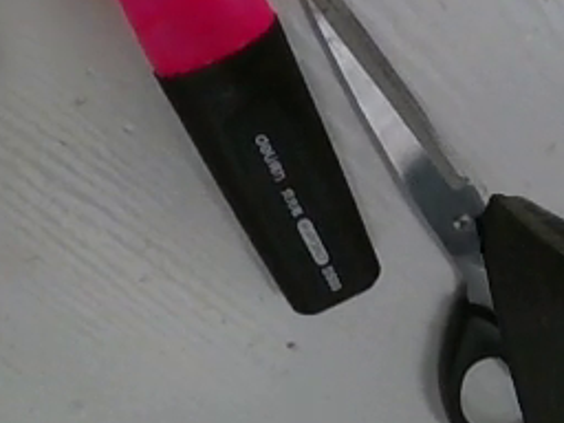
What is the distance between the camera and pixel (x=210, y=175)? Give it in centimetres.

19.5 centimetres

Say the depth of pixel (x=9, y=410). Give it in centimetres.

21.8 centimetres

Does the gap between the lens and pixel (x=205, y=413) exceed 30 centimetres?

No

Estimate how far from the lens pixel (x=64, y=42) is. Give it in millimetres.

172 millimetres

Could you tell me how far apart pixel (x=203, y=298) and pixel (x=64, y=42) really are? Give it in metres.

0.073 metres

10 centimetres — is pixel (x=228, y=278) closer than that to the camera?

No

